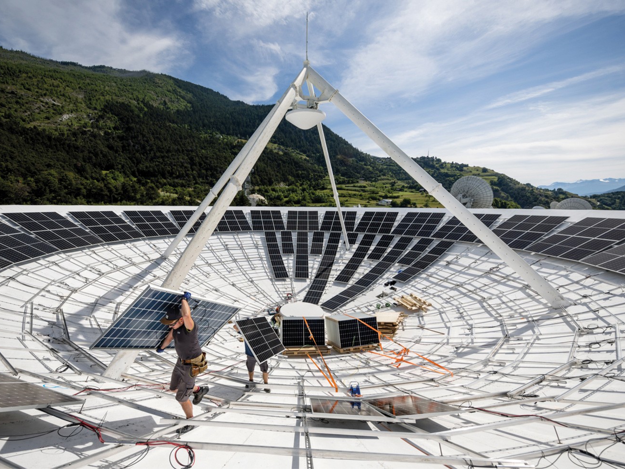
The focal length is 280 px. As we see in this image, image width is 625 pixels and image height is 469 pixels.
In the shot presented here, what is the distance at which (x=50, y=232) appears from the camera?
2288 centimetres

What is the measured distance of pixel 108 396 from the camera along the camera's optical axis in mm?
7194

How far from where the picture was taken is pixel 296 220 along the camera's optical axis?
38997mm

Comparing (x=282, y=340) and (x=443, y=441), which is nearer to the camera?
(x=443, y=441)

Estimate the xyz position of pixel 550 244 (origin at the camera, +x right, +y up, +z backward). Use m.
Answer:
(19.94, -0.86, -24.69)

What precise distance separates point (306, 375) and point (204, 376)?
5529mm

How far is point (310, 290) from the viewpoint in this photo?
29282 millimetres

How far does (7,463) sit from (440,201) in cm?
2263

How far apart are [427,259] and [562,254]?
34.4 feet

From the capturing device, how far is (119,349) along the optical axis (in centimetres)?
1088

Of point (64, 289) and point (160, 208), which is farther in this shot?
point (160, 208)

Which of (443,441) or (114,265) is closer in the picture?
(443,441)

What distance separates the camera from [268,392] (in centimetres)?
1239

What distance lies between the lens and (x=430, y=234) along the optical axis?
33078 mm

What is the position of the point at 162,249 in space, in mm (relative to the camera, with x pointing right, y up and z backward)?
(-15487, -1502, -28501)

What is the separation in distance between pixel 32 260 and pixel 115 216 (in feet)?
35.0

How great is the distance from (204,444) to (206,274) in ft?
76.4

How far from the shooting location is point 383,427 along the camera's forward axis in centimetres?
806

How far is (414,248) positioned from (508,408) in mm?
24091

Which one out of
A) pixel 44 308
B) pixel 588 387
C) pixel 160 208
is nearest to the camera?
pixel 588 387

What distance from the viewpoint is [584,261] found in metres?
21.4

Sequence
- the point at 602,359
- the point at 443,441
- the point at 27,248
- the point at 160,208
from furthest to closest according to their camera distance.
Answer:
the point at 160,208
the point at 27,248
the point at 602,359
the point at 443,441

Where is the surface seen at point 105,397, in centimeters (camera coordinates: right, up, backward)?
(-548, -433, -725)
